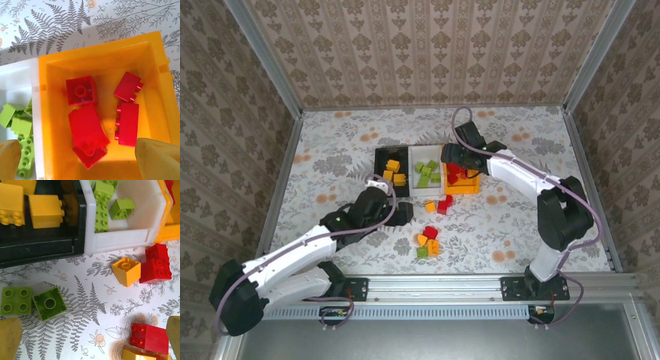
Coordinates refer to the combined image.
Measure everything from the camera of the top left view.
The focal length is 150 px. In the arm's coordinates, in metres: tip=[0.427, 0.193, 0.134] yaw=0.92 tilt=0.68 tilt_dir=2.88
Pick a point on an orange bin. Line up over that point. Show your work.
Orange bin: pixel (98, 46)
Going straight down, the gripper lands at: (95, 134)
Error right in the image ~ 0.011 m
Error up in the image ~ 0.084 m
Image right, in the arm's axes = (cos(yaw), sin(yaw)) = (cos(0.92), sin(0.92)) = (0.606, 0.796)
Image up, in the arm's axes = (-sin(yaw), cos(yaw)) = (-0.796, 0.606)
Move = error right * image right + error up * image up = 0.011 * (0.606, 0.796) + 0.084 * (-0.796, 0.606) = (-0.060, 0.060) m
Goal = tip + move = (0.427, 0.193) + (-0.060, 0.060) = (0.367, 0.253) m
Distance to move = sqrt((-0.060)**2 + 0.060**2) = 0.085 m
Lined up before moving (within 0.02 m)? 0.085 >= 0.02, so no
